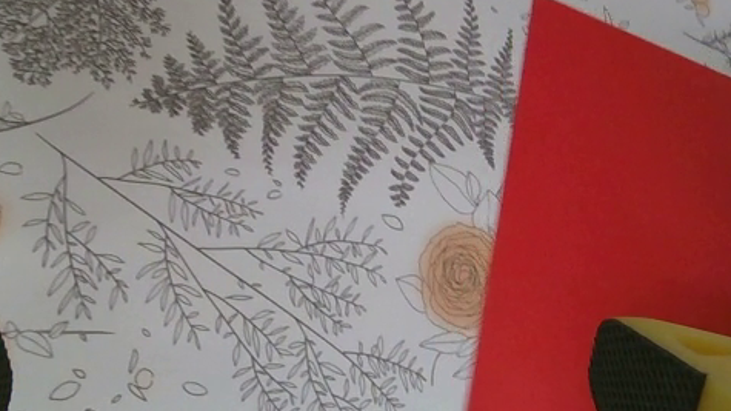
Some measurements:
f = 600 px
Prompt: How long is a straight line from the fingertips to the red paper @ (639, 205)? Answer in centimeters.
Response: Estimated at 22.3 cm.

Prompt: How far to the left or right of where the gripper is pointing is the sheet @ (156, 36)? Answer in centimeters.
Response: Probably 4.9 cm left.

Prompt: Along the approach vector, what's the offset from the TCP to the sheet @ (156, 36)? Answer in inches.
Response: Close to 5.4 in.

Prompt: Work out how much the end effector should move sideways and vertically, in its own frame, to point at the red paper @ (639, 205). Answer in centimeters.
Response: Move the gripper 15.0 cm right and 7.1 cm down.

